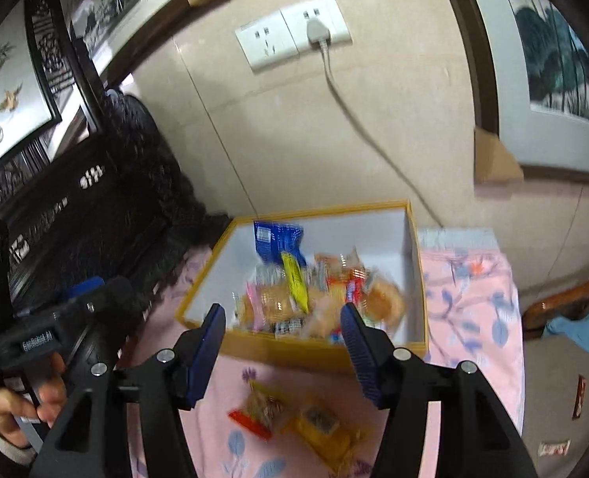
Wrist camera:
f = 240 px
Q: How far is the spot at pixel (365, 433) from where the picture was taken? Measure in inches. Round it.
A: 8 inches from the camera.
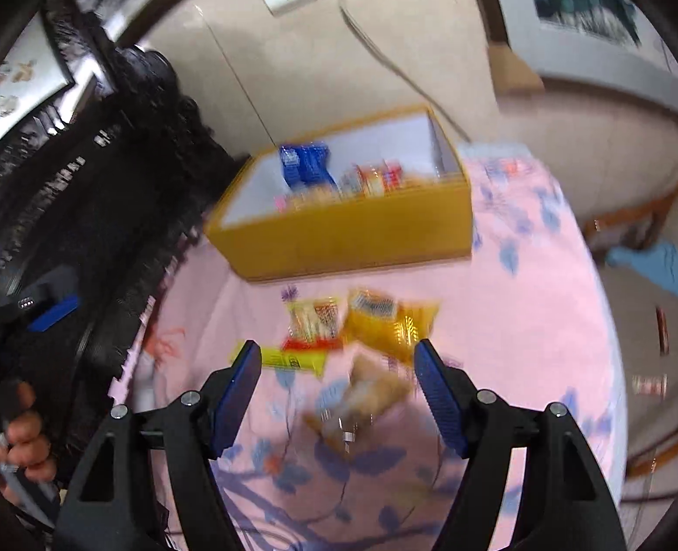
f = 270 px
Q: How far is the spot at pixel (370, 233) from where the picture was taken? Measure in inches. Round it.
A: 11 inches from the camera.
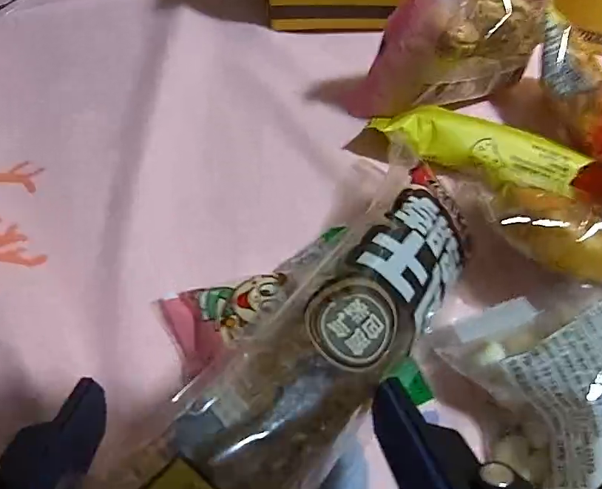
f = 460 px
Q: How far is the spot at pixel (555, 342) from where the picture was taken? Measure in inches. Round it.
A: 5 inches from the camera.
